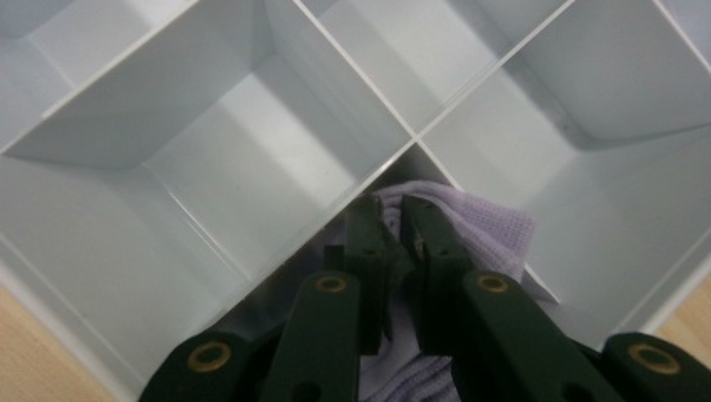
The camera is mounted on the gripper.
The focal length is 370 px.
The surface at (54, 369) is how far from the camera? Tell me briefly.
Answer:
13.7 cm, roughly.
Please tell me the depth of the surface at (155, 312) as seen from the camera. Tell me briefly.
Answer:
It's 8.6 cm away.
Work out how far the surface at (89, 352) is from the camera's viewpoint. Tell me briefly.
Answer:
6.4 cm or so.
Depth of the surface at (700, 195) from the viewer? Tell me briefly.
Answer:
The surface at (700, 195) sits about 9.4 cm away.
